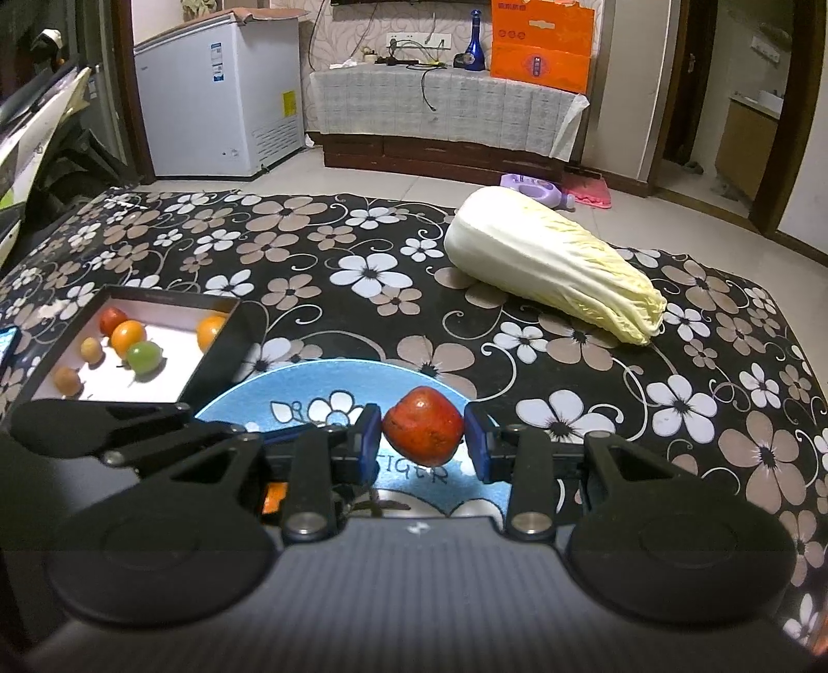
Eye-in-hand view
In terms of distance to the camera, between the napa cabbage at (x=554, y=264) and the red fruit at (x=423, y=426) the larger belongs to the napa cabbage.
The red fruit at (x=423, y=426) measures 2.8 cm across.
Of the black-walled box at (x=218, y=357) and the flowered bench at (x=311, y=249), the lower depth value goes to the black-walled box.
